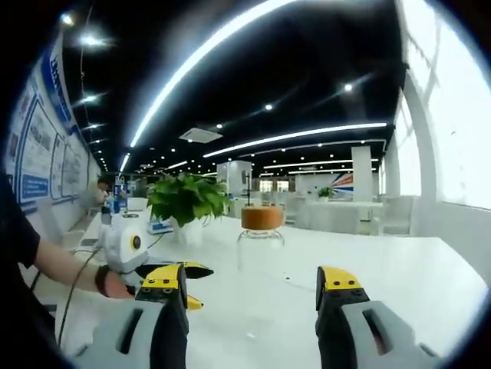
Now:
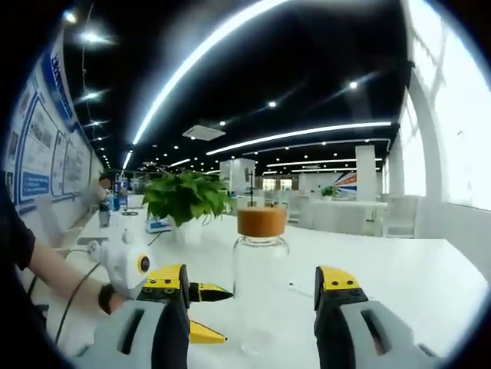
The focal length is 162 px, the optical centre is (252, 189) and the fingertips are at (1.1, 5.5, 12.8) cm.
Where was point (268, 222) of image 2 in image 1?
[268, 216]
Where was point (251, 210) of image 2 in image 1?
[250, 208]
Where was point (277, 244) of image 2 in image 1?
[274, 237]
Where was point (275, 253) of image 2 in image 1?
[272, 244]
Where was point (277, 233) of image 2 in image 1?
[275, 226]
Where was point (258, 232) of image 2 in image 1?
[259, 225]
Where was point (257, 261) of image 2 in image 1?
[257, 253]
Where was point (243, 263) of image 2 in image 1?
[245, 254]
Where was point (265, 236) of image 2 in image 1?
[265, 229]
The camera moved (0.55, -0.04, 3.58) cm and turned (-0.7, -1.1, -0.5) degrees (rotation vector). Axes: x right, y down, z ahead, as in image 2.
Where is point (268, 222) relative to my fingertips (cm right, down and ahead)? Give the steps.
Match in image 1: (268, 216)
Lens distortion: small
With the camera's turn undone = (268, 216) rotated by (0.7, 1.1, 0.5) degrees = (271, 214)
Shift in y = 214 − 222 = -8 px, too small to triangulate
Depth by eye ≈ 14.8 cm
Right of the camera ≈ 1.6 cm
Down from the camera ≈ 3.1 cm
Offset = (right, down, depth) − fingertips = (1.6, 3.1, 14.8) − (1.1, 5.5, 12.8) = (0.5, -2.4, 2.0) cm
If I closed now, would that point be between the fingertips? no
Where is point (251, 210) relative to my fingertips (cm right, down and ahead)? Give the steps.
Match in image 1: (250, 208)
Lens distortion: small
With the camera's turn undone = (250, 208) rotated by (0.7, 1.1, 0.5) degrees = (253, 206)
Shift in y = 206 − 210 = -4 px, too small to triangulate
Depth by eye ≈ 15.3 cm
Right of the camera = (x − centre x) × depth ÷ focal length = (251 − 252) × 15.3 ÷ 162 = -0.1 cm
Down from the camera = (y − centre y) × depth ÷ focal length = (210 − 189) × 15.3 ÷ 162 = 2.0 cm
Offset = (right, down, depth) − fingertips = (-0.1, 2.0, 15.3) − (1.1, 5.5, 12.8) = (-1.2, -3.5, 2.5) cm
If I closed now, would that point be between the fingertips? no
